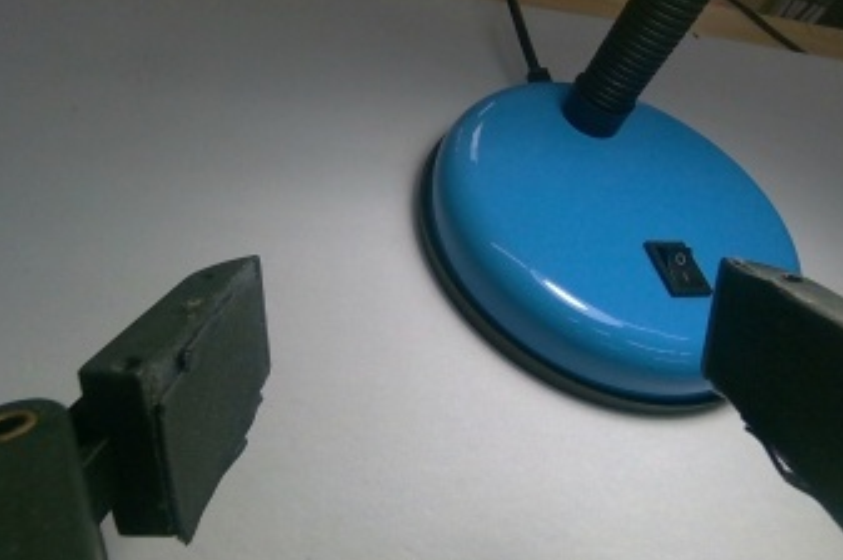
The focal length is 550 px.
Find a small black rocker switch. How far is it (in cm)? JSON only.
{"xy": [679, 268], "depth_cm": 16.9}
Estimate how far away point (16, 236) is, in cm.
15.2
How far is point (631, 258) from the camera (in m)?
0.17
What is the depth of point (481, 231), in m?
0.17
